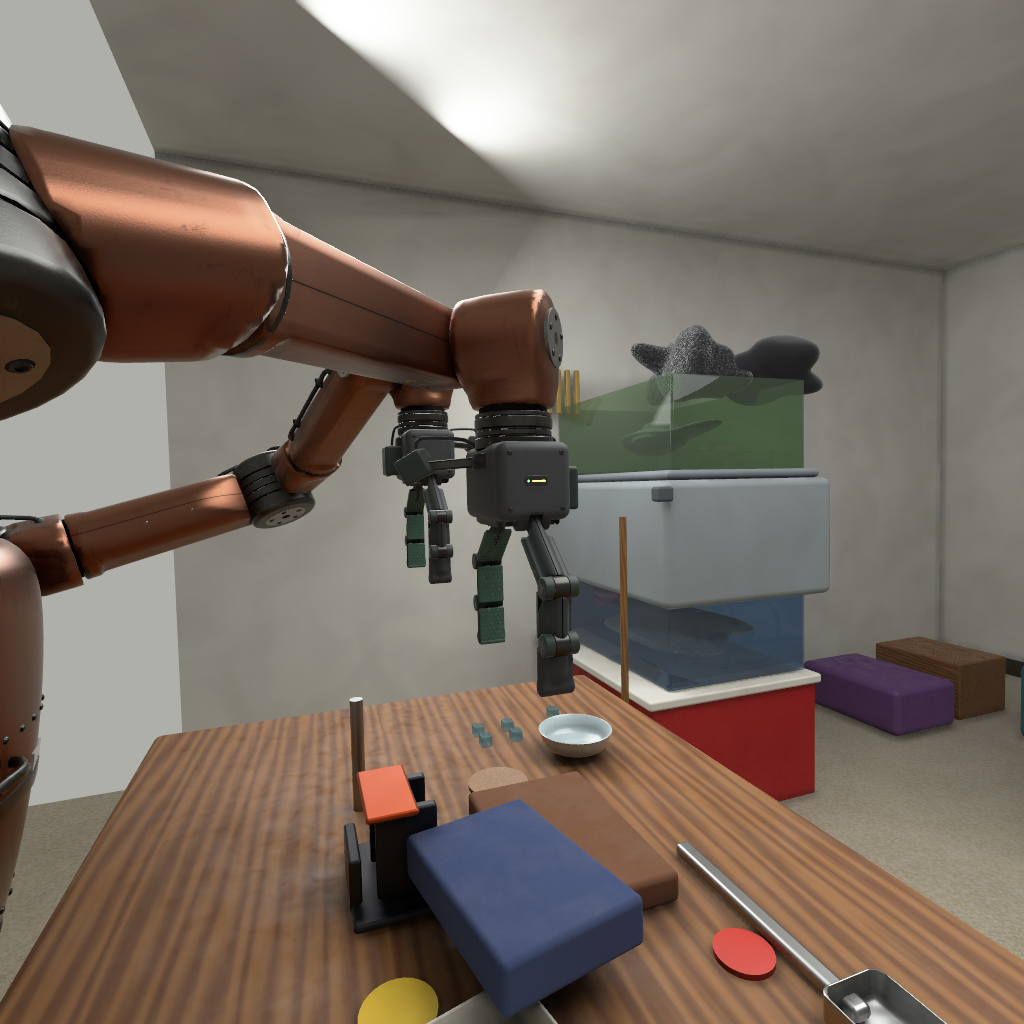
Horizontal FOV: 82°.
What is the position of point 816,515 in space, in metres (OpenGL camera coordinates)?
(1.127, -0.013, -2.155)

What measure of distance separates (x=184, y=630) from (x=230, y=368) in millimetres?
1094

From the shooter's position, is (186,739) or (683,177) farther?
(683,177)

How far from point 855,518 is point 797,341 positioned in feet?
5.92

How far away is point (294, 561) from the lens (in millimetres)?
2520

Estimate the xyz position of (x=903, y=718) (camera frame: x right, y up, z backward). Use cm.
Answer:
(180.4, -95.2, -268.4)

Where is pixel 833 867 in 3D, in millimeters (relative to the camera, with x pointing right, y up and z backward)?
(332, -368, -602)

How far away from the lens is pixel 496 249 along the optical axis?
2.78 m

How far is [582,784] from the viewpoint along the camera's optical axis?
72.2 centimetres

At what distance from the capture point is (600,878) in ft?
1.58

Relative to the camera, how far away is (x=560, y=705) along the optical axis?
41.80 inches

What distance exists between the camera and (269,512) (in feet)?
2.88

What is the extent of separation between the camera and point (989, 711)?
115.61 inches

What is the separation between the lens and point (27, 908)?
170.3 cm

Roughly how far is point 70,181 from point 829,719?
3.43 m

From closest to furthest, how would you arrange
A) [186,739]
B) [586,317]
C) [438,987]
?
1. [438,987]
2. [186,739]
3. [586,317]

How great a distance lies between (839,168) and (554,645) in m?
3.00

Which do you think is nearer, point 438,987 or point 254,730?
point 438,987

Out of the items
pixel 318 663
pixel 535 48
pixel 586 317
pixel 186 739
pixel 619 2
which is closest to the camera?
pixel 186 739

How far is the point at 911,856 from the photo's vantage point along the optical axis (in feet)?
6.06

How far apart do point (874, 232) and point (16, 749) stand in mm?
4020

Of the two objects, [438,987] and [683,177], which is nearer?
[438,987]

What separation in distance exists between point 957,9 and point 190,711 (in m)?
3.54
